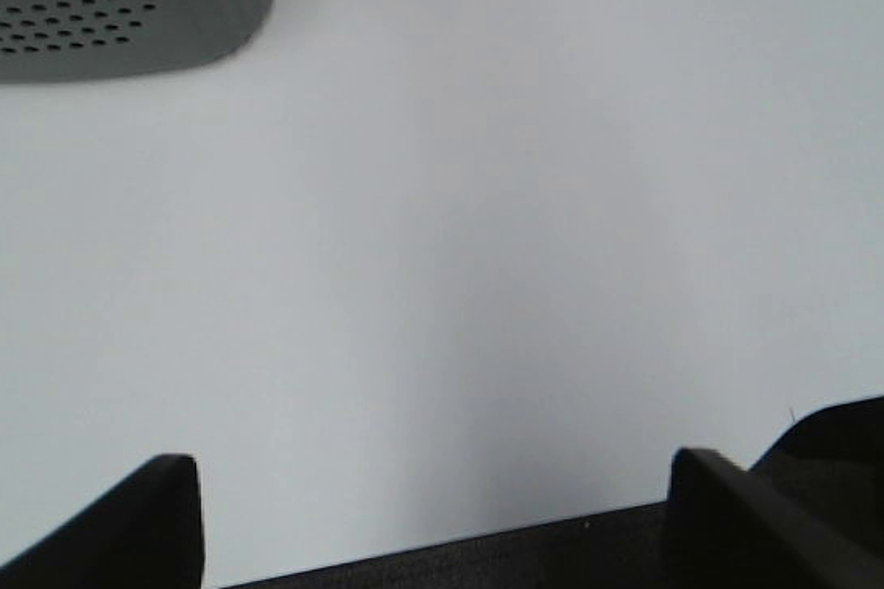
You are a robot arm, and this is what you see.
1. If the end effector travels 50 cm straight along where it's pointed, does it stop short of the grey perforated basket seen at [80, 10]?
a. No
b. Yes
a. No
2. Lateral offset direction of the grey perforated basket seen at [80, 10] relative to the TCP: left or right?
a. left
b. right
a. left
